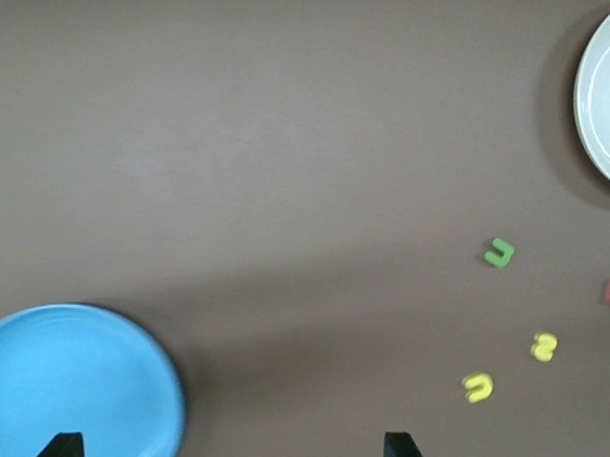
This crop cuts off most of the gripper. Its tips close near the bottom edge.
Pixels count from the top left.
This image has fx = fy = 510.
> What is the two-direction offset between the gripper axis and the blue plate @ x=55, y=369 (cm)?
18.0 cm left, 6.9 cm down
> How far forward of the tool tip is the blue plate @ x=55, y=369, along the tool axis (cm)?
about 28.4 cm
